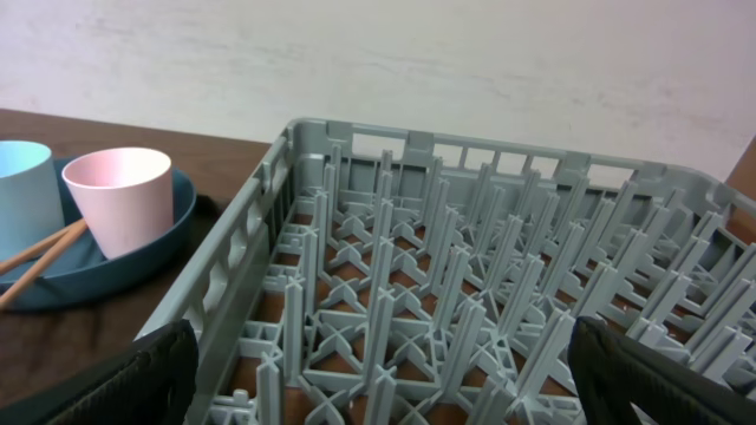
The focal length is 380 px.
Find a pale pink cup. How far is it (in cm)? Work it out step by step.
Position in the image: (124, 206)
Endpoints: (83, 215), (171, 171)
Apparent size = sqrt((171 - 83)**2 + (215 - 171)**2) = 98 px
True size ~ 7.3 cm
Depth = focal length * true size / apparent size = 380 * 7.3 / 98 = 28.3 cm
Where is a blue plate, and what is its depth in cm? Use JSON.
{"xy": [85, 276], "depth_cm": 26.4}
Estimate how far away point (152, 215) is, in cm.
30.8
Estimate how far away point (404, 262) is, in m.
0.374
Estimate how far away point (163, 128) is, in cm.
60.5
